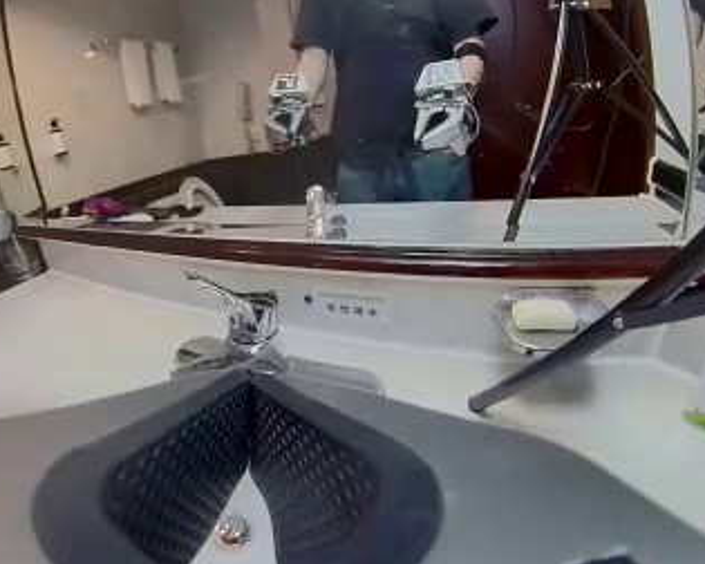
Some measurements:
Any idea how far the faucet at [247, 323] is from pixel [280, 19]? Measure in metres.
=> 2.102
How far is pixel [280, 19] from me, looking through this camera? Measure in metres.
=> 1.637
Camera-to-pixel [462, 327] range? Measure in metres.
=> 0.396
From where this photo was taken, how far away is the faucet at [247, 323]? Measure in metres.
=> 0.336
camera to pixel [480, 332] distance pls
Measure in metres.
=> 0.393
